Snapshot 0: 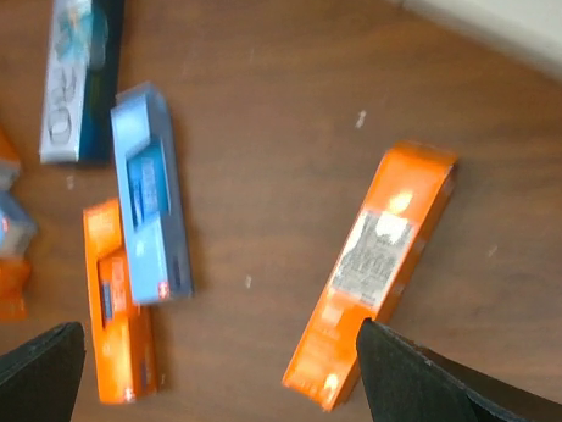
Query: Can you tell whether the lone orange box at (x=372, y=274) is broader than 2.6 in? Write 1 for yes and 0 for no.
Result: 0
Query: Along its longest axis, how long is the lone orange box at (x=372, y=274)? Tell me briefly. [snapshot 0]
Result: That's around 6.6 in.
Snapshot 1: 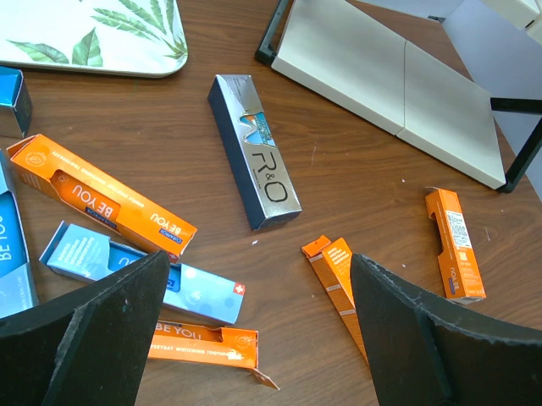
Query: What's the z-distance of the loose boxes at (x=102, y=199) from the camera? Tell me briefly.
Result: Approximately 11.5 in.
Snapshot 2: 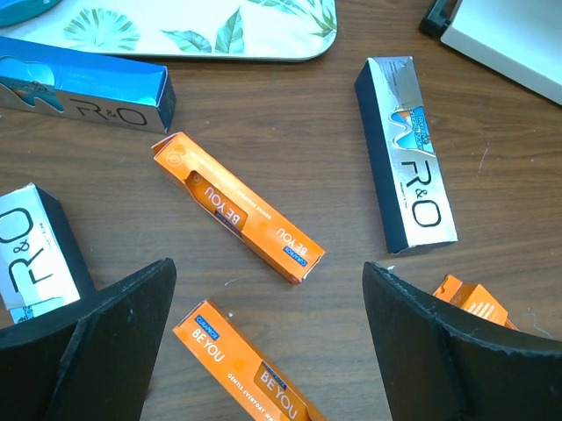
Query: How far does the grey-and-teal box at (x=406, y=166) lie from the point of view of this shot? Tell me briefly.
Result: It's roughly 11.9 in from the lens.
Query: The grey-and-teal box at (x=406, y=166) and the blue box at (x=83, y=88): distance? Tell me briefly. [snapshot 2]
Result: It's about 11.0 in.
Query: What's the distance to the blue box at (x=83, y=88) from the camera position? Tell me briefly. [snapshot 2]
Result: 10.9 in from the camera.
